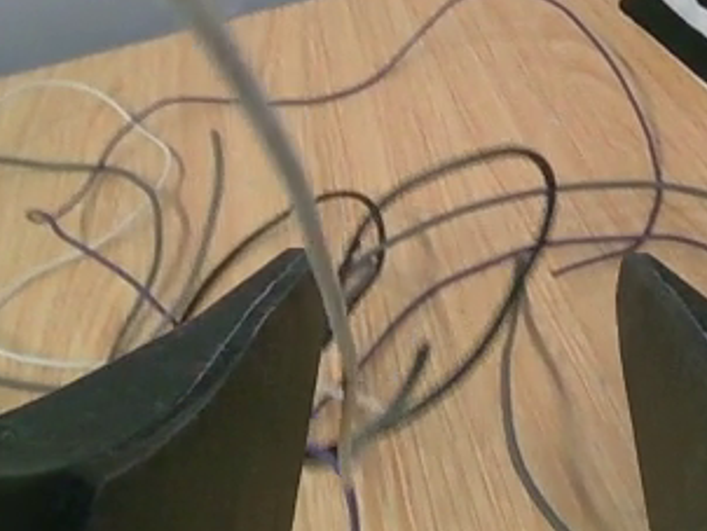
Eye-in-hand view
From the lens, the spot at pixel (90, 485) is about 7.0 cm away.
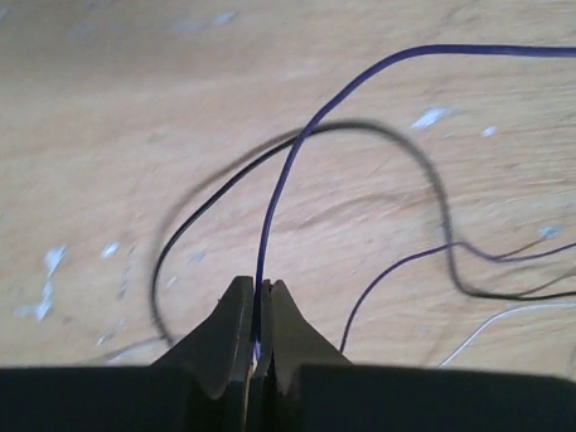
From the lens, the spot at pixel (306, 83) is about 21.2 cm away.
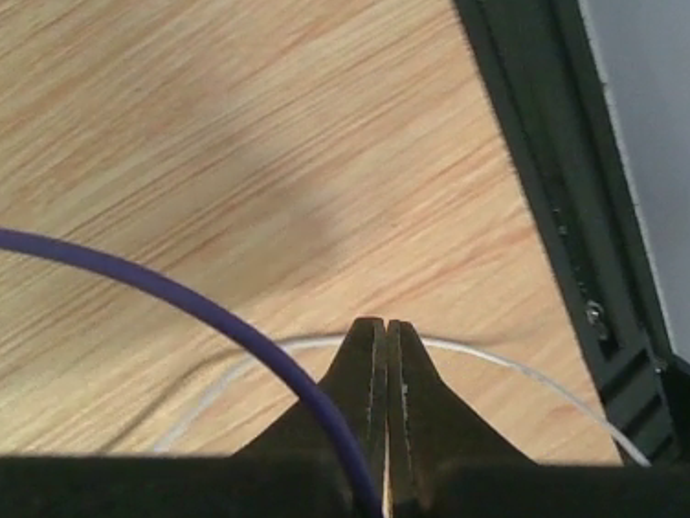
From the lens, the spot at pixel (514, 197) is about 18.7 cm away.
